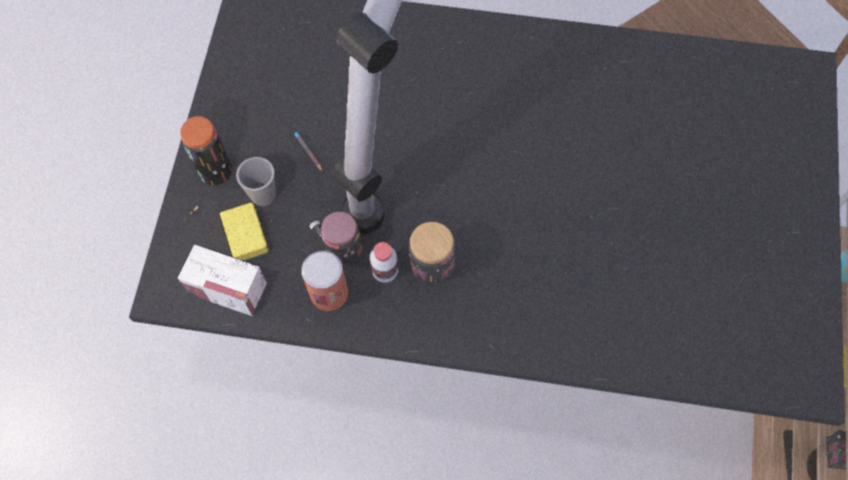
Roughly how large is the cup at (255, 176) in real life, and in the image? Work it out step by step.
True size ≈ 8.4 cm
Edges: (254, 157), (258, 204)
Size in pixels = sqrt((258 - 254)^2 + (204 - 157)^2) = 47 px
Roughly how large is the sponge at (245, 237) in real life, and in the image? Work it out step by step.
True size ≈ 9.7 cm
Edges: (236, 208), (252, 258)
Size in pixels = sqrt((252 - 236)^2 + (258 - 208)^2) = 52 px
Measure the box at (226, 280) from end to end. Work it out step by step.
True size ≈ 13.6 cm
Edges: (184, 266), (261, 293)
Size in pixels = sqrt((261 - 184)^2 + (293 - 266)^2) = 82 px
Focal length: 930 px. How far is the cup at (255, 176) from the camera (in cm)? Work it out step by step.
Depth = focal length * true size / size in pixels = 930 * 8.4 / 47 = 166.2 cm
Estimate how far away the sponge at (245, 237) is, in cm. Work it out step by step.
Depth = focal length * true size / size in pixels = 930 * 9.7 / 52 = 173.5 cm
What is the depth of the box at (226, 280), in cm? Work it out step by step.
Depth = focal length * true size / size in pixels = 930 * 13.6 / 82 = 154.2 cm
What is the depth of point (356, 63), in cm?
127.6
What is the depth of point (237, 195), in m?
1.716
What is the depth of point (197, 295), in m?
1.629
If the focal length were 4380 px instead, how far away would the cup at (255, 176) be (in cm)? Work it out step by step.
Depth = focal length * true size / size in pixels = 4380 * 8.4 / 47 = 782.8 cm
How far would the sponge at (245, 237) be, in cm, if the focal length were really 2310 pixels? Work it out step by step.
Depth = focal length * true size / size in pixels = 2310 * 9.7 / 52 = 430.9 cm
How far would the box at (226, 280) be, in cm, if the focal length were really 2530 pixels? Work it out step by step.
Depth = focal length * true size / size in pixels = 2530 * 13.6 / 82 = 419.6 cm
